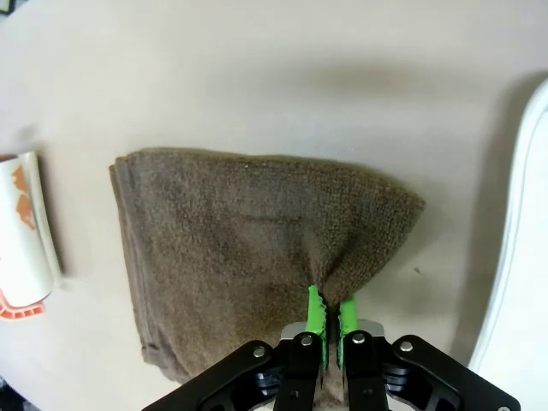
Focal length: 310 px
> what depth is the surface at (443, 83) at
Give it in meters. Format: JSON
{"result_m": 0.116}
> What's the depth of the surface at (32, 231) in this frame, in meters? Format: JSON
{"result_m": 0.173}
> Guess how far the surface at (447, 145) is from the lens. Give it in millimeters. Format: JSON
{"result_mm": 122}
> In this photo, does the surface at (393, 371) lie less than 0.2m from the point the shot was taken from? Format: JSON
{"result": true}
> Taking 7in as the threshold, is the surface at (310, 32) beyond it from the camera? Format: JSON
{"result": false}
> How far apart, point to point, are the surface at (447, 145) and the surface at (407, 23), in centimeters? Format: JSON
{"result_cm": 5.8}
